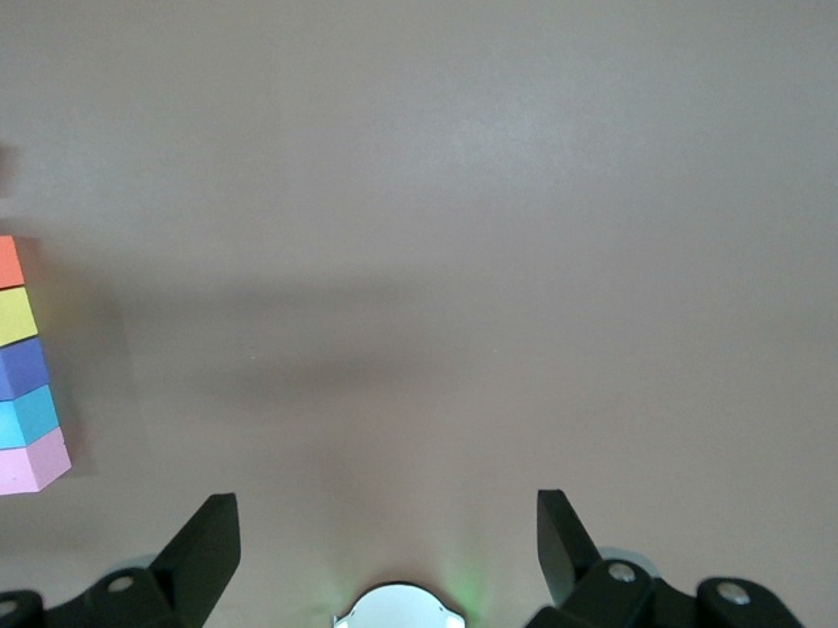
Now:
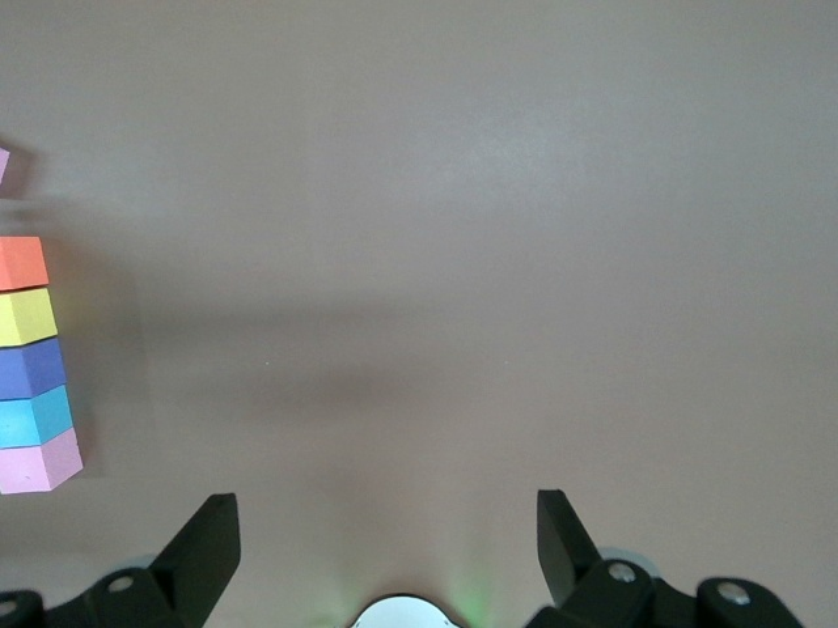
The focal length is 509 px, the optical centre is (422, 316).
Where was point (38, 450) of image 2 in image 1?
[23, 452]
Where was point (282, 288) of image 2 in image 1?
[265, 281]
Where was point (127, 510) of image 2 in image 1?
[119, 508]
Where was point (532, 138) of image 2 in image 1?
[516, 120]
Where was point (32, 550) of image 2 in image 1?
[24, 549]
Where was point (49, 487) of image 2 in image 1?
[37, 487]
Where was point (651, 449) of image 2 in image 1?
[642, 433]
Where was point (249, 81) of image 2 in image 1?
[222, 68]
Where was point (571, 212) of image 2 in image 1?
[558, 196]
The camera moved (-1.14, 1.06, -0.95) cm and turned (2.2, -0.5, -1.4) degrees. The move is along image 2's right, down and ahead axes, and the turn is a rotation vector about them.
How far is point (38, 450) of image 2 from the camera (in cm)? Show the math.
Same point in image 1: (23, 452)
Lens distortion: small
Without the rotation = (23, 452) rotated by (-2.2, 0.5, 1.4) degrees = (22, 462)
Parallax in x = 22 − 38 = -16 px
Pixels from centre = 22 − 422 = -400 px
Depth = (focal length × move right − pixels from centre × move ahead) ÷ parallax = (509 × (-1.14) − (-400) × (-0.95)) ÷ (-16) = (-580.26 − 380) ÷ (-16) = -960.26 ÷ (-16) = 60.0 cm
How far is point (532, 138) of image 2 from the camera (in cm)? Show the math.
Same point in image 1: (516, 120)
Lens distortion: small
Without the rotation = (516, 120) rotated by (-2.2, 0.5, 1.4) degrees = (524, 144)
Parallax in x = 524 − 532 = -8 px, too small to triangulate
Depth ≈ 59.8 cm
